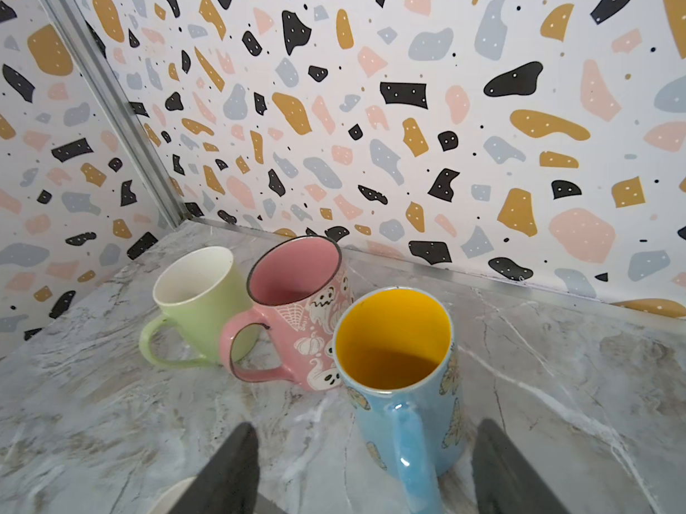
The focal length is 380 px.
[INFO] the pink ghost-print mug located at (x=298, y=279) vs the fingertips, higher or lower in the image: higher
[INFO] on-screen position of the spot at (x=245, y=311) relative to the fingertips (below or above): above
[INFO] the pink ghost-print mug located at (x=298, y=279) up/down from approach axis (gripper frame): down 12.5 cm
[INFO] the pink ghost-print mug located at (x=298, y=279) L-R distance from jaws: left 6.4 cm
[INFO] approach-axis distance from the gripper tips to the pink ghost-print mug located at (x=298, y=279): 25.1 cm
